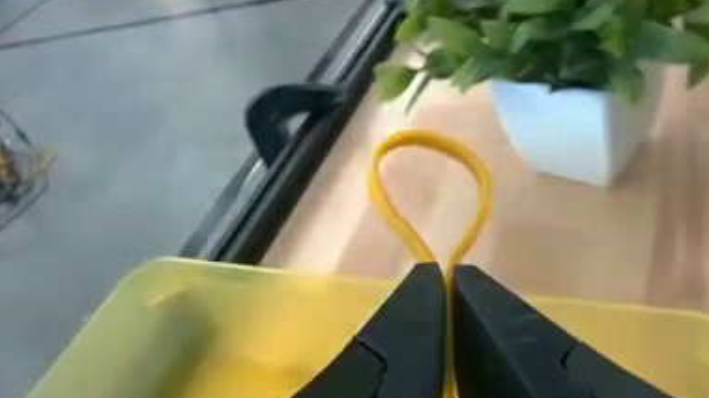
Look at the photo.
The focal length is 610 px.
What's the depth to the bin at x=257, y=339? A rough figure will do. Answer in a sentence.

The depth is 299 mm.

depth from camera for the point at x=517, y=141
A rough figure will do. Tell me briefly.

Roughly 320 mm from the viewpoint.

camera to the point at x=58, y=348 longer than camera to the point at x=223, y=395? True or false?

true

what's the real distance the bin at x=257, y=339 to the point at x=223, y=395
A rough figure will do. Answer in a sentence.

The distance is about 31 mm.

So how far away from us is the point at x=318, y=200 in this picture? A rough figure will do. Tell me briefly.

Approximately 389 mm.

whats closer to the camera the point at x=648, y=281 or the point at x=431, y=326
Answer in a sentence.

The point at x=431, y=326 is the nearer one.

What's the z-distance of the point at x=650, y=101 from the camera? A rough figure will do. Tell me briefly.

Close to 287 mm.

